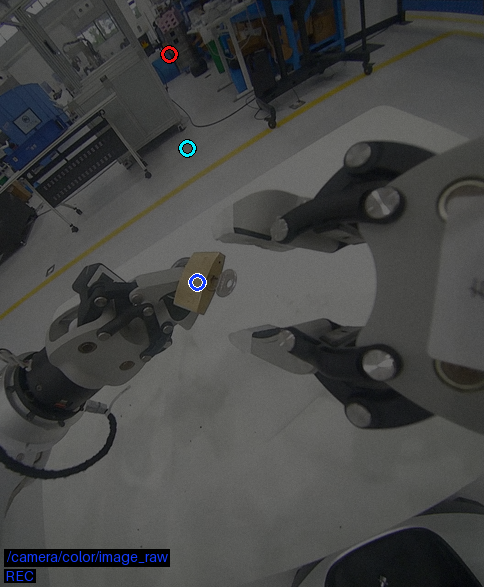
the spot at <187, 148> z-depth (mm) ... 2506
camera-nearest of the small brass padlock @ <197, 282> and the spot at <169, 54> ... small brass padlock @ <197, 282>
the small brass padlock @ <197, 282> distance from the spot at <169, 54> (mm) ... 6560
